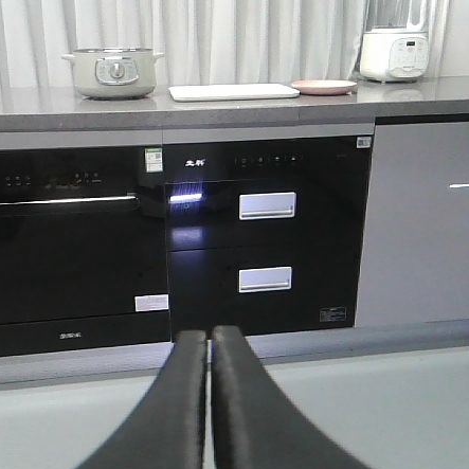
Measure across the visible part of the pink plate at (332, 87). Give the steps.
Real span ≈ 18.5 cm
Endpoints: (292, 87), (355, 87)
Span in pixels = 355 - 292 = 63 px
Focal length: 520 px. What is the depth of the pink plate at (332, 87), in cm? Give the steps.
Depth = focal length × real span / span in pixels = 520 × 18.5 / 63 = 152.7 cm
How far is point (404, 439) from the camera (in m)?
1.403
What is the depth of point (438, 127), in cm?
147.4
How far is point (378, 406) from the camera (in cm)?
150.6
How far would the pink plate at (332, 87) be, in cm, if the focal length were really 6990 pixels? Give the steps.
Depth = focal length × real span / span in pixels = 6990 × 18.5 / 63 = 2052.6 cm
